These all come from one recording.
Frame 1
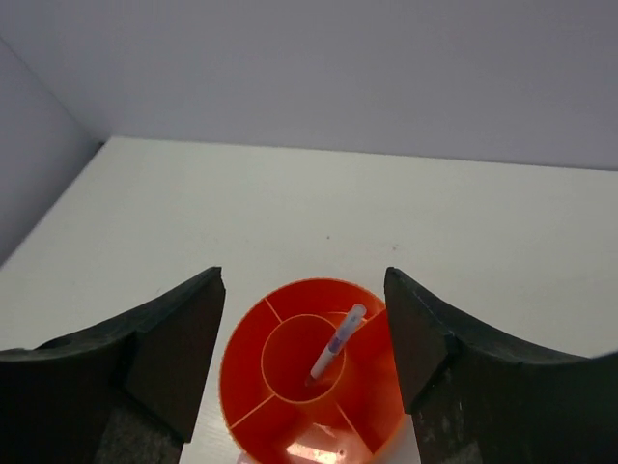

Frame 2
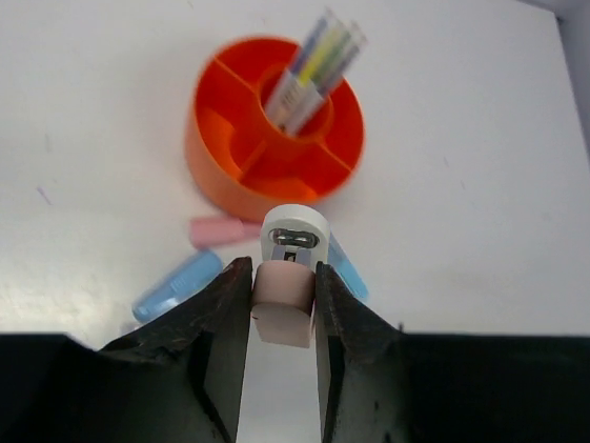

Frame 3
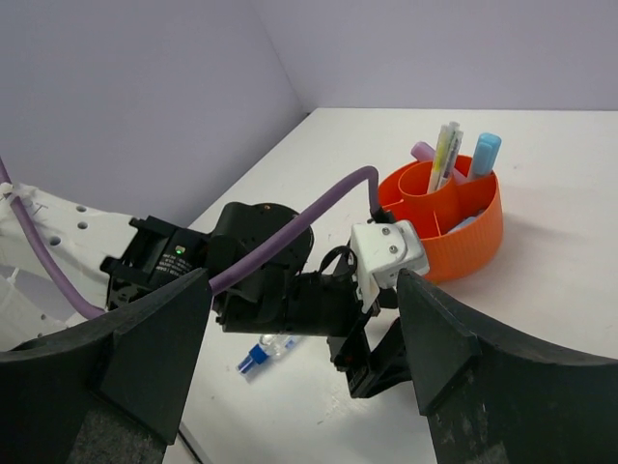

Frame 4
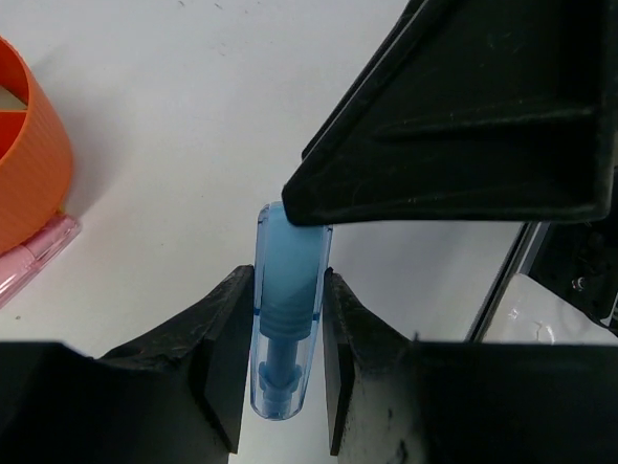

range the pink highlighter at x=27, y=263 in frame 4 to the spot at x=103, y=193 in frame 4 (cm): 7.5
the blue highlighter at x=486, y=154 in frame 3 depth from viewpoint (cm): 39.9
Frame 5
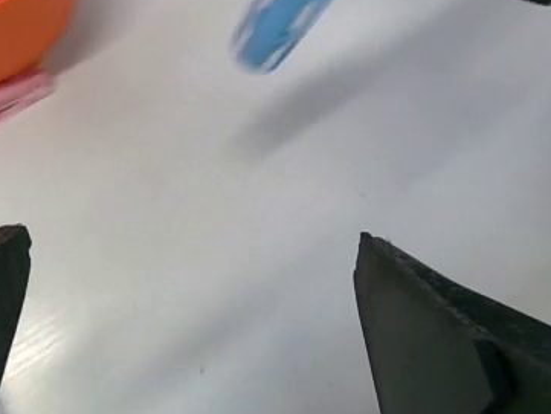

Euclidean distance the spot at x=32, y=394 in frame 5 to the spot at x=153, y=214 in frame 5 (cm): 11.6
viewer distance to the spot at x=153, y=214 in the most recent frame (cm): 34.5
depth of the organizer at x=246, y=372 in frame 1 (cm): 31.2
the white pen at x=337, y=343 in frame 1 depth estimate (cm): 25.2
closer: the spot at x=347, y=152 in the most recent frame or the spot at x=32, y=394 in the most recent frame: spot at x=32, y=394 in the most recent frame
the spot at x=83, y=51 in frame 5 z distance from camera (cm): 35.7
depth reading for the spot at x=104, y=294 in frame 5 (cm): 32.6
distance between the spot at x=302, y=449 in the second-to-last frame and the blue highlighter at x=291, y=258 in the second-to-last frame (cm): 19.5
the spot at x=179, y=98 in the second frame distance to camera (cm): 41.0
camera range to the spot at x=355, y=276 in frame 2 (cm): 41.7
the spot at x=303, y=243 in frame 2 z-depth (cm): 16.3
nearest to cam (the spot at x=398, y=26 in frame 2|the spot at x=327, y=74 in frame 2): spot at x=327, y=74 in frame 2
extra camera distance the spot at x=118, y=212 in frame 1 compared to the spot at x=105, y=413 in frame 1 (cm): 51.4
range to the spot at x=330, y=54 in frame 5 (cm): 40.4
